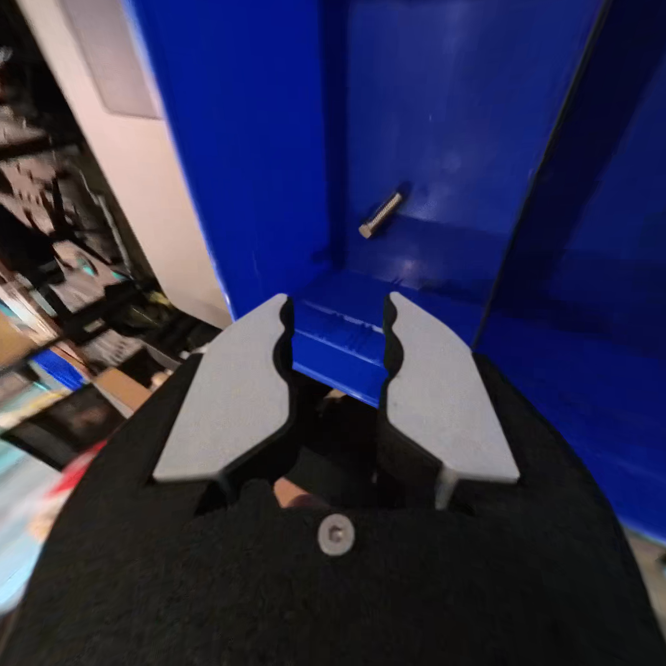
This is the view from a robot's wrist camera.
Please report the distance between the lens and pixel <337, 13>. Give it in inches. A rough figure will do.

6 inches.

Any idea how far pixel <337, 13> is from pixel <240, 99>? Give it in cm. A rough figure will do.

7 centimeters.

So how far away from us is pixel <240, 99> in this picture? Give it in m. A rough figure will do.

0.14 meters.

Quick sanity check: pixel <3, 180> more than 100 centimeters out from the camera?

Yes.

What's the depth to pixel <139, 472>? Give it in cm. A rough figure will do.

6 centimeters.

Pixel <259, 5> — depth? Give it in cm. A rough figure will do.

13 centimeters.

